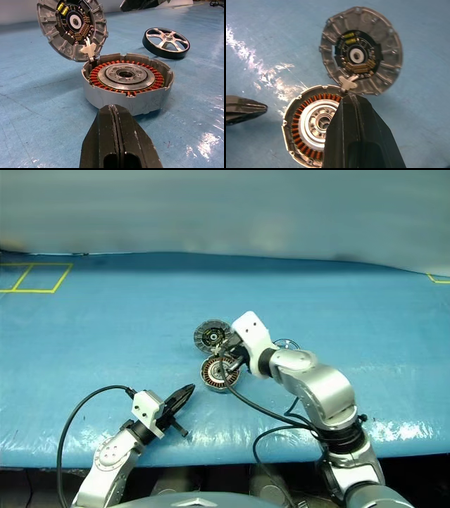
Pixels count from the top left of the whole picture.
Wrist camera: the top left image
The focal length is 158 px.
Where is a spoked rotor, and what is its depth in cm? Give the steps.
Location: (165, 41)
Edges: (143, 36), (188, 51)
Apparent size = √((188 − 143)² + (51 − 36)²) = 47 px
Actual size ≈ 8.0 cm
Depth = focal length × actual size ÷ apparent size = 158 × 8.0 ÷ 47 = 26.9 cm
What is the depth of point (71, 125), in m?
0.145
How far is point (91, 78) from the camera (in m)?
0.159
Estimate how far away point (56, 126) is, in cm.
14.4
